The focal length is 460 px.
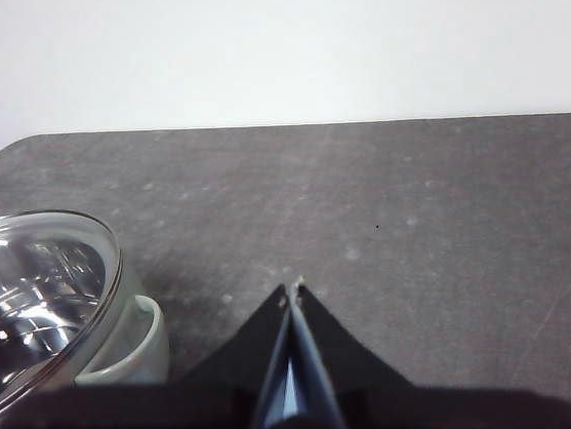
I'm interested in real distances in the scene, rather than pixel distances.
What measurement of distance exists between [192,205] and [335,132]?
0.275 metres

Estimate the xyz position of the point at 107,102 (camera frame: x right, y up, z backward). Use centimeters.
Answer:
(-35.0, 22.1, -91.2)

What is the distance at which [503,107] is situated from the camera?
2.368 feet

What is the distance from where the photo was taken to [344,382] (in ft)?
0.260

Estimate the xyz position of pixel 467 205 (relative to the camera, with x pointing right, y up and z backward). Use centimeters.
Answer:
(21.9, 1.0, -55.2)

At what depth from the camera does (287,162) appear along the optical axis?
2.347ft

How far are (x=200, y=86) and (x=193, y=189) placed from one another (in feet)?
0.797

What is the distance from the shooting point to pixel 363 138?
0.738 m

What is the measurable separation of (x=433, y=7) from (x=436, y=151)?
208mm

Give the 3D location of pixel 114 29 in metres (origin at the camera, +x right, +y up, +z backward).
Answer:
(-0.301, 0.326, -0.816)

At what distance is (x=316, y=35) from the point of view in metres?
0.732

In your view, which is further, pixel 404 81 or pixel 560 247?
pixel 404 81

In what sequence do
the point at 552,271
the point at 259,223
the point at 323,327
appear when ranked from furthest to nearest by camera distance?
1. the point at 259,223
2. the point at 552,271
3. the point at 323,327

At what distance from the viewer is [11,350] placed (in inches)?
17.17

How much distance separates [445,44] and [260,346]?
705 mm

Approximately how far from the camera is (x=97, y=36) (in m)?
0.832

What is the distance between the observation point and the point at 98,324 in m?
0.308

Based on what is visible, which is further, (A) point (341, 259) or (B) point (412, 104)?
(B) point (412, 104)

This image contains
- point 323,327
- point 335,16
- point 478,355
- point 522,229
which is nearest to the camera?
point 323,327

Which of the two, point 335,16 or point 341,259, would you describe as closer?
point 341,259

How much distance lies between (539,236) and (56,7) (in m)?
0.842

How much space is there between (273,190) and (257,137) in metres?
0.188

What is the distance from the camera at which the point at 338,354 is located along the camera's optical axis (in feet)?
0.292
